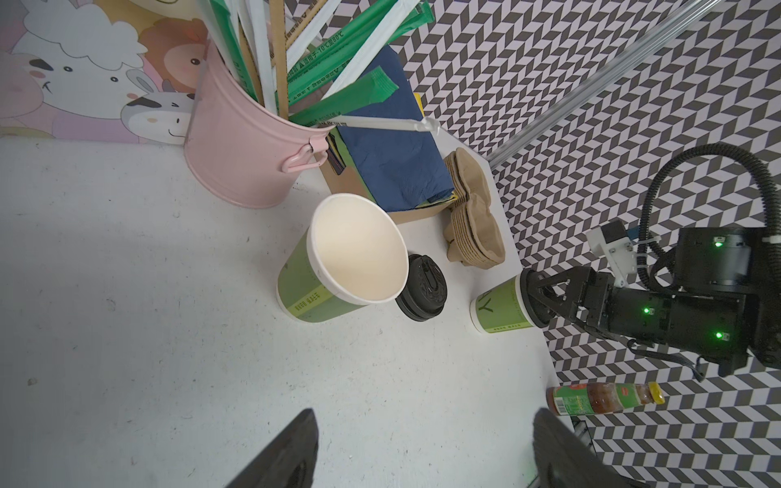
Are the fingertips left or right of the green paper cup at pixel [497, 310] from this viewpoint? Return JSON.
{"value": "left"}
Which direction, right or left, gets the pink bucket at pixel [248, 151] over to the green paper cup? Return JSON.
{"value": "right"}
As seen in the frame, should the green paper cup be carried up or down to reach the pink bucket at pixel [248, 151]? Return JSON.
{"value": "up"}
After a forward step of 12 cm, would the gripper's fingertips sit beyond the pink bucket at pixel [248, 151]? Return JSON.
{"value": false}
